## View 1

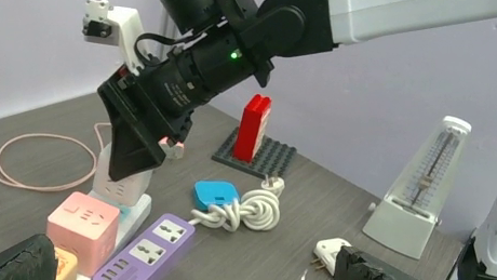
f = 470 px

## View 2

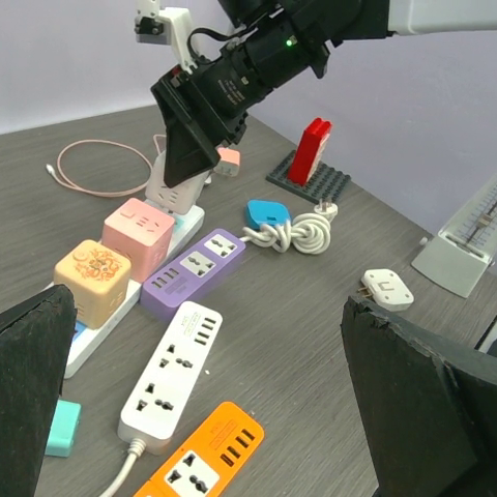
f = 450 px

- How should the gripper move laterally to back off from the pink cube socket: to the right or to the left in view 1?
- right
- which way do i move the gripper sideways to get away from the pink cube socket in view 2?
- right
